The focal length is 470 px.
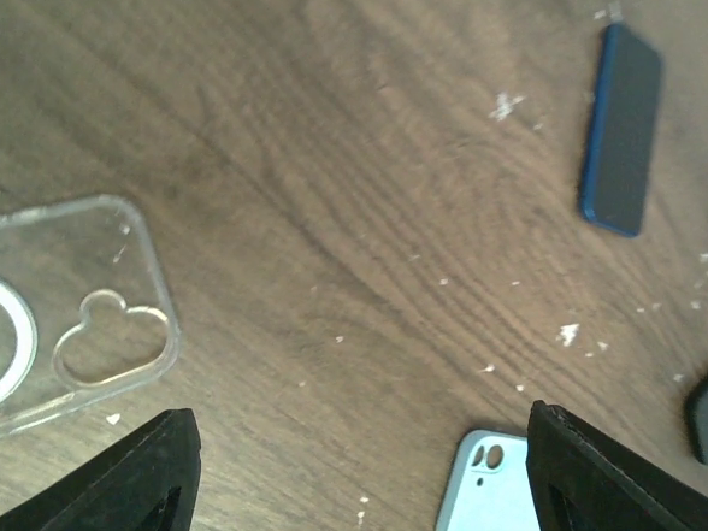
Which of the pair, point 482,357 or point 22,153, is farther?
point 482,357

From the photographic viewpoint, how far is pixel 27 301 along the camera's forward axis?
0.587 feet

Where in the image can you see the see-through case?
[55,319]

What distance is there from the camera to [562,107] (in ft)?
1.039

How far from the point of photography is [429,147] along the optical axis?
26.5 centimetres

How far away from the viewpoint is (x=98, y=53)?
18.6 centimetres

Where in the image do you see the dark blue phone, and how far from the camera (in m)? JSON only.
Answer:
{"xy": [623, 129], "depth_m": 0.336}

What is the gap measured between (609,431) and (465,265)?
0.667ft

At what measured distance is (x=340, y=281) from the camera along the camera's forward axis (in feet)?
0.797

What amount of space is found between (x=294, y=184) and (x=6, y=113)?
11.5 centimetres

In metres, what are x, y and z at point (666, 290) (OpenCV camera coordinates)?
(0.263, 0.021, 0.390)

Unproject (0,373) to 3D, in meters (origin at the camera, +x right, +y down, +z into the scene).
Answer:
(-0.132, 0.040, 0.176)

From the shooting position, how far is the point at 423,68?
260 mm

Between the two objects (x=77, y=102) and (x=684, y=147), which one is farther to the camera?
(x=684, y=147)

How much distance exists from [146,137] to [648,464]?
0.200 m

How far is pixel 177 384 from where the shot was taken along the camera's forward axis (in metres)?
0.208

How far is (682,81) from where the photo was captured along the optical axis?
15.15 inches

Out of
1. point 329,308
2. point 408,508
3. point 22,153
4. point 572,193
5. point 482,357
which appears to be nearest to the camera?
point 22,153

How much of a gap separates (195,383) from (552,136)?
0.267 metres
